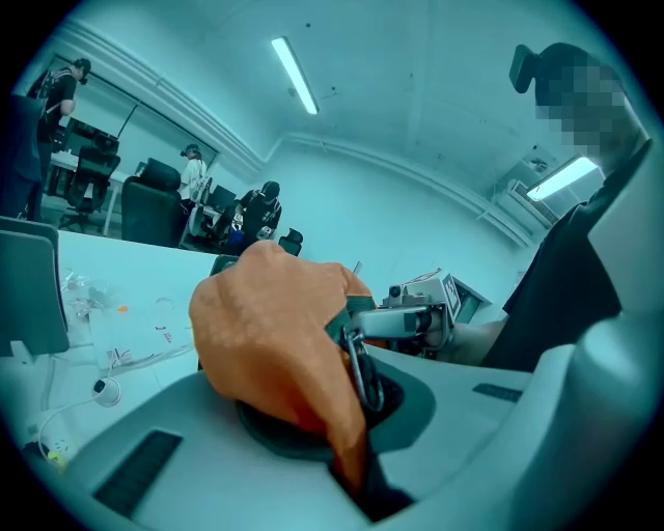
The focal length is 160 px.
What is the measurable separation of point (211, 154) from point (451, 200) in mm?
4359

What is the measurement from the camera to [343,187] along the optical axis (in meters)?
2.434

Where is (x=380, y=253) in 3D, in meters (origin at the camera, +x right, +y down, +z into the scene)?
(0.714, -0.182, 2.259)

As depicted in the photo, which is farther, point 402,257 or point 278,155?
point 278,155

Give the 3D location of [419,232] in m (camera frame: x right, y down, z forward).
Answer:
(1.316, -0.497, 2.152)

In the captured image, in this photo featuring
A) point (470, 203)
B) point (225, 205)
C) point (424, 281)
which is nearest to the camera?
point (424, 281)

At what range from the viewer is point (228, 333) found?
2.42 inches

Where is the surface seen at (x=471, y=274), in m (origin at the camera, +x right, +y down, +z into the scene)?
(2.131, 0.130, 1.932)

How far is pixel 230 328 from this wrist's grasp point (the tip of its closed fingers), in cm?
7.6

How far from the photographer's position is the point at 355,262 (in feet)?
7.633

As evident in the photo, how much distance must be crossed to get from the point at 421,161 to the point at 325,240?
207.0 centimetres

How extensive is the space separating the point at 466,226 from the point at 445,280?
2706mm

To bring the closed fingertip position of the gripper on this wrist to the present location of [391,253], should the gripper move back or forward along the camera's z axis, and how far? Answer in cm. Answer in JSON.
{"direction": "forward", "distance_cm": 211.6}

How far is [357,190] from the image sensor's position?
238.4 cm

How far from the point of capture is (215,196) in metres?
2.371

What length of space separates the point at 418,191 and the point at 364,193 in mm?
872

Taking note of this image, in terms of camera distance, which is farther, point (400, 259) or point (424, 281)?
point (400, 259)

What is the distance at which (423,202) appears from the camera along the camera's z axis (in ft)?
7.054

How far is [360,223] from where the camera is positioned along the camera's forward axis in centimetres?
234.6

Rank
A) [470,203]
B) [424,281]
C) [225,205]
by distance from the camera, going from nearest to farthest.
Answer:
[424,281] → [470,203] → [225,205]

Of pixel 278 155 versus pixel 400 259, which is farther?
pixel 278 155

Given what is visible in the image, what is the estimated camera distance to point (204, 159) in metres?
2.125

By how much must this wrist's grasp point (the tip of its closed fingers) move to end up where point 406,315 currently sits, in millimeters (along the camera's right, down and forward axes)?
(69, -2, 39)

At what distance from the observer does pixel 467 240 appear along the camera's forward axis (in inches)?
77.44

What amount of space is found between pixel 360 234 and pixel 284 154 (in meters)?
2.330

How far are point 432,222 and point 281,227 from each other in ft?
8.084

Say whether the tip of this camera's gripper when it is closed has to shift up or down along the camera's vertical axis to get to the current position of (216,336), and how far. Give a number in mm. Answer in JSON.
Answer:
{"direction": "up", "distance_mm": 20}
